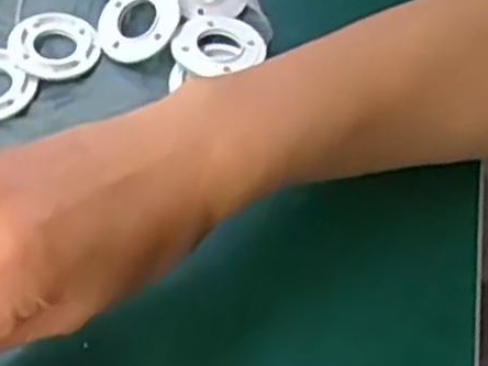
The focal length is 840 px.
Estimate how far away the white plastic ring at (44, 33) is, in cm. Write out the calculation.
Opposite edges: (7, 50), (101, 51)
True span ≈ 4.7 cm
Span in pixels = √((101 − 7)² + (51 − 50)²) = 94 px
Depth = focal length × true span / span in pixels = 840 × 4.7 / 94 = 42.0 cm
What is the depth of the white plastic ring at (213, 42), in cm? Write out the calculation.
Opposite edges: (170, 46), (267, 46)
True span ≈ 4.7 cm
Span in pixels = 267 − 170 = 97 px
Depth = focal length × true span / span in pixels = 840 × 4.7 / 97 = 40.7 cm
